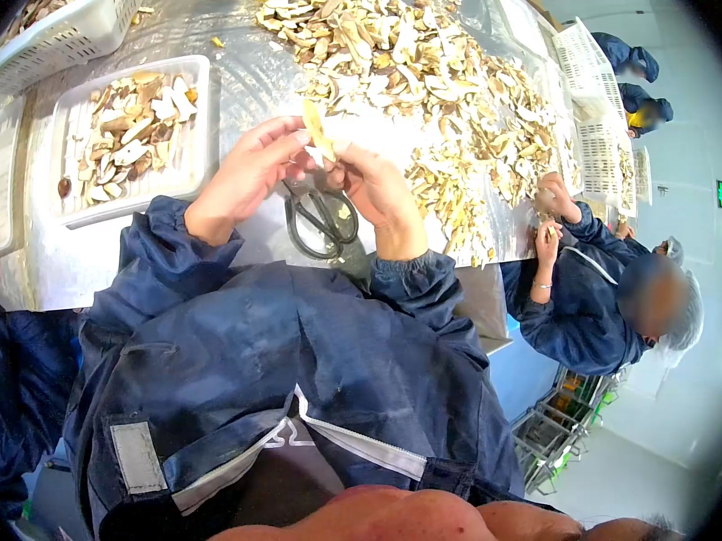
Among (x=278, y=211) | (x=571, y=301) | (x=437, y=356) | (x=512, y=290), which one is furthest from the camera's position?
(x=512, y=290)

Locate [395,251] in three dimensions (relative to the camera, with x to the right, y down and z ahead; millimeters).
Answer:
(43, -24, 346)

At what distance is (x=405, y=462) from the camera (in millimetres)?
135

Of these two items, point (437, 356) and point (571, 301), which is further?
point (571, 301)

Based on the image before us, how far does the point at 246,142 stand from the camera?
25.2 centimetres

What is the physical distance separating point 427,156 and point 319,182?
20.2 cm

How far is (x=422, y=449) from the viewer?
0.151m

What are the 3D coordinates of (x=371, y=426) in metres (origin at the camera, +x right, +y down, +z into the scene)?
(0.007, 0.098, 0.155)

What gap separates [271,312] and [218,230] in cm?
13.0

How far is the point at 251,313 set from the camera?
0.626 ft

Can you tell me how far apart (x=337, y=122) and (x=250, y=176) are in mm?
198

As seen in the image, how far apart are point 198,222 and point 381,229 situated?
21.4cm

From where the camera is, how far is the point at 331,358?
0.596ft

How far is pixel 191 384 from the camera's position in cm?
14.6

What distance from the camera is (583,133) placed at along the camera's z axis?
72.8 cm

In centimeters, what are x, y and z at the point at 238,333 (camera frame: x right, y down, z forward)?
(-8.8, 4.5, 18.2)

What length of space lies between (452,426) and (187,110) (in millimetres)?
448

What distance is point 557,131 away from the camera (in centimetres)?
66.4

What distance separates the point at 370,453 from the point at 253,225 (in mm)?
311

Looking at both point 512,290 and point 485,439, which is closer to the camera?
point 485,439

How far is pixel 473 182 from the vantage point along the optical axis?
50.3cm

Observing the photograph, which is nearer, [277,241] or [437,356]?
[437,356]

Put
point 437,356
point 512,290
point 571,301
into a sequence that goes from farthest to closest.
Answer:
point 512,290
point 571,301
point 437,356
